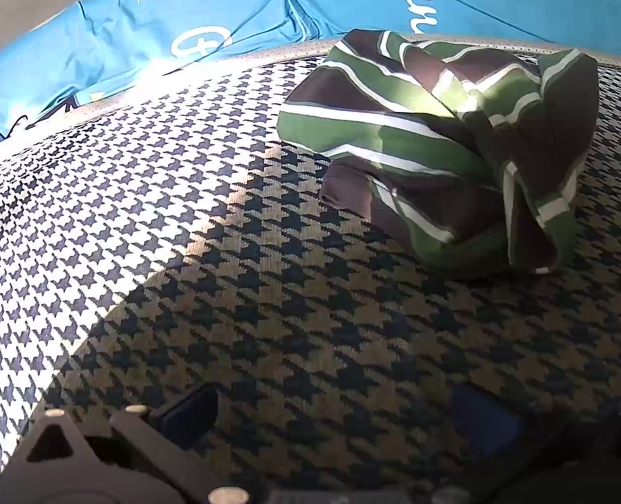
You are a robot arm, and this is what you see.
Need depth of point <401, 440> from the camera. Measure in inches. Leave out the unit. 5.0
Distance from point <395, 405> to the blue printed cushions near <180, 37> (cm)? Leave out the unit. 49.1
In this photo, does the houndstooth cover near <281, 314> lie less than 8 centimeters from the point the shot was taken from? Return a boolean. False
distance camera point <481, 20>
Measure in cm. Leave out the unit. 39.8
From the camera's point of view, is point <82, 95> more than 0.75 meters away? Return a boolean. False
